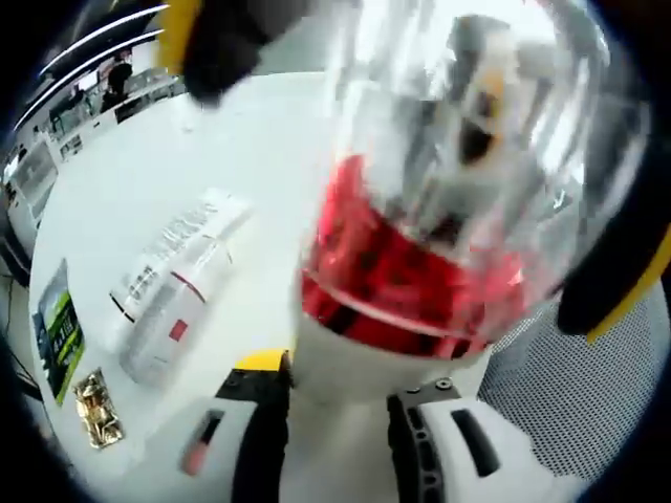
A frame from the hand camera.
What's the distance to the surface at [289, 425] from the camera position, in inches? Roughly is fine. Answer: ~4 in
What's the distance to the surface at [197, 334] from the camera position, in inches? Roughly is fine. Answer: ~5 in
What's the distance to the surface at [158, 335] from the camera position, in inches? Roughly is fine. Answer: ~4 in
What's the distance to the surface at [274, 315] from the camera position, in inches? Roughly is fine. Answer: ~6 in
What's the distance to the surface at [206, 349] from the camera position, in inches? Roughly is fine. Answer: ~5 in
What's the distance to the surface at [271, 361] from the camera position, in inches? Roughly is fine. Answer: ~4 in
